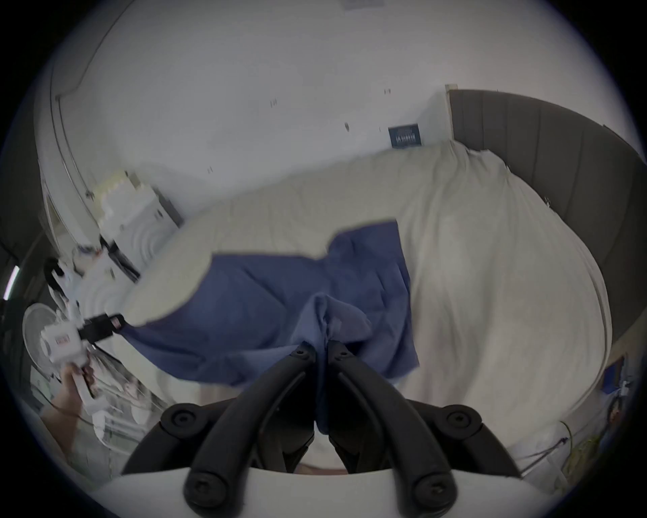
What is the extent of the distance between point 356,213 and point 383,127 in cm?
73.2

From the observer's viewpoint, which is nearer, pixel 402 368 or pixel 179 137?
pixel 402 368

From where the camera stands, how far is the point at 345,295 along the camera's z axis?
0.31 metres

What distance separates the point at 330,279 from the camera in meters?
0.36

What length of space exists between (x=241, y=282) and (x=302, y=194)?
1.494 feet

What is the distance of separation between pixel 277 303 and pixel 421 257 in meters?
0.29

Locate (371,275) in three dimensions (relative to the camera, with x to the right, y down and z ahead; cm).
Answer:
(8.2, 2.8, 32.4)

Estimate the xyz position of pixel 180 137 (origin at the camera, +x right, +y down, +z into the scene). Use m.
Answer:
(-1.027, -0.869, 0.928)

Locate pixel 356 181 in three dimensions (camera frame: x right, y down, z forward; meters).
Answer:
(0.121, -0.291, 0.672)

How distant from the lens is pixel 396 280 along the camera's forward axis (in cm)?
30.9

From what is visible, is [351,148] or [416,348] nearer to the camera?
[416,348]

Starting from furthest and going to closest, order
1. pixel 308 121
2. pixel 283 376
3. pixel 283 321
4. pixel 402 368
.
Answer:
pixel 308 121, pixel 283 321, pixel 402 368, pixel 283 376

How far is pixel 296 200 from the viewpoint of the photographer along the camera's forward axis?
714 millimetres

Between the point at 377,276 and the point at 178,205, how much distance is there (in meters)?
1.83

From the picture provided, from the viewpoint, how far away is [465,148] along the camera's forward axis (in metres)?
0.58

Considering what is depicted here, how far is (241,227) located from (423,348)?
0.72 m

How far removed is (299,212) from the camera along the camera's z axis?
0.63 metres

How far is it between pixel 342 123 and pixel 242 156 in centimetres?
66.1

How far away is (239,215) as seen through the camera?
82.8cm

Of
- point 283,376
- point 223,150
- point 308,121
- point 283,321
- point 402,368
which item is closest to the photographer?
point 283,376

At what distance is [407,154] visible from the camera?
0.75 meters

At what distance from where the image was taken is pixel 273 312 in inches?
13.93

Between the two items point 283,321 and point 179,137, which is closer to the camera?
point 283,321
